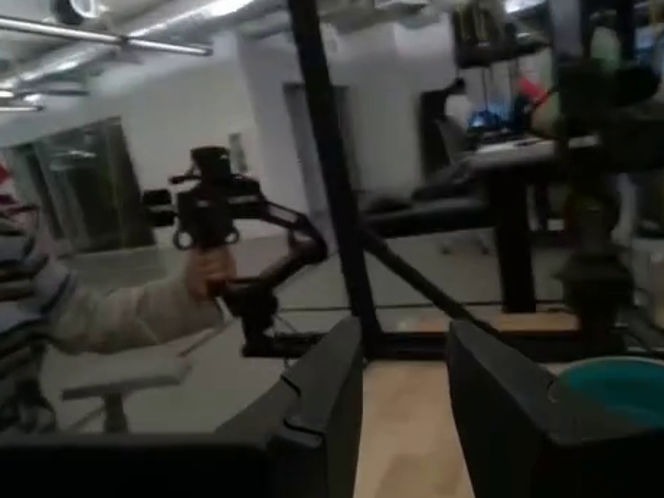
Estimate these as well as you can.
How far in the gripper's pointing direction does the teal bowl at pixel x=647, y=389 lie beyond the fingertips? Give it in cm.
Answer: I'd say 27.2 cm.
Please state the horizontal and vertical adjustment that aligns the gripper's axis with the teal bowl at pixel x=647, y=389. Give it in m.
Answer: You'd move 0.266 m to the right and 0.213 m down.
